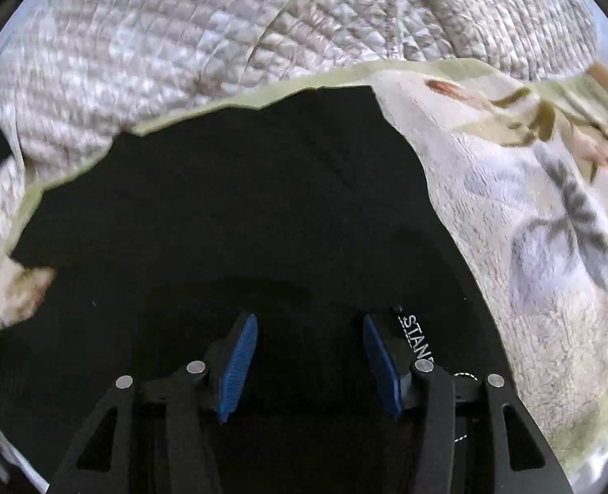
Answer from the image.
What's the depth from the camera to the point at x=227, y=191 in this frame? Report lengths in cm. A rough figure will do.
17 cm
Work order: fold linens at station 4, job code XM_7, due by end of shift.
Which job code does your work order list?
The work order lists job code XM_7.
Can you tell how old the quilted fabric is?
No, I can't tell its age from a photo.
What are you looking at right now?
I see a piece of black cloth lying on a pale floral blanket, with a shiny quilted cover behind it and my gripper fingers in front.
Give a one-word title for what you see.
Fabrics
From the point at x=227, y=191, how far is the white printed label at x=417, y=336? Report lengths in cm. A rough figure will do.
15 cm
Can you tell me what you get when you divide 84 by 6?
It's 14.
